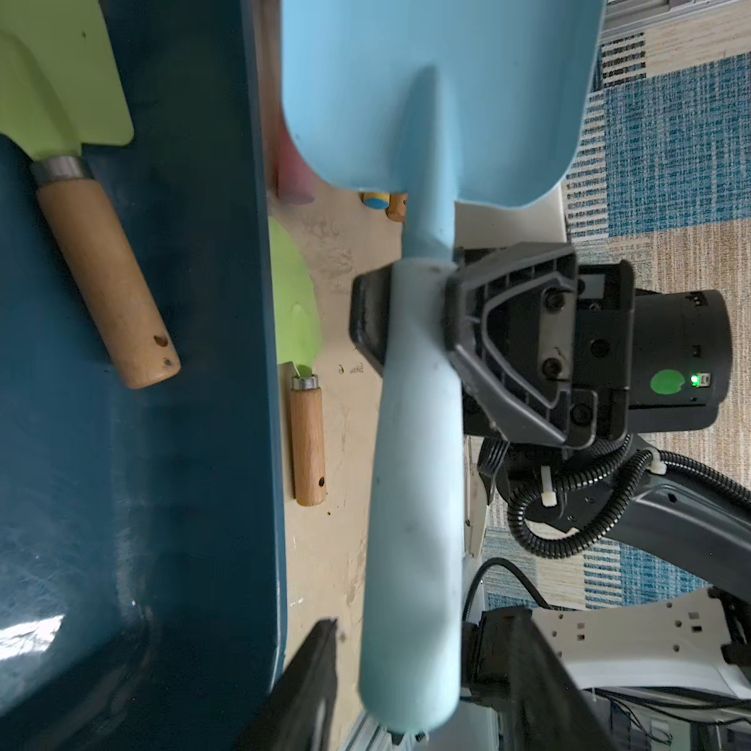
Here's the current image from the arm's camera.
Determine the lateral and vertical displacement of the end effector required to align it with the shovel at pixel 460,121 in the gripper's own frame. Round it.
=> right by 1 centimeter / up by 9 centimeters
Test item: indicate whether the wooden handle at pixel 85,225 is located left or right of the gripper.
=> left
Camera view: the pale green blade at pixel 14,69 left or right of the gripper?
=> left
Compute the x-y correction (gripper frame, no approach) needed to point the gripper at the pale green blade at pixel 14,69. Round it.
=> left by 15 centimeters / up by 11 centimeters
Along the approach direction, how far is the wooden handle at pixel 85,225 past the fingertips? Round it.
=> about 11 centimeters
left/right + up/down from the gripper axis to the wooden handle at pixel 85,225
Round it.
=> left by 14 centimeters / up by 6 centimeters
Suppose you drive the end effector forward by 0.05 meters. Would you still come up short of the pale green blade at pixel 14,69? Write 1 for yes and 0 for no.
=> 1
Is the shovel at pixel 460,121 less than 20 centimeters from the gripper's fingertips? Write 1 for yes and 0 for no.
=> 1
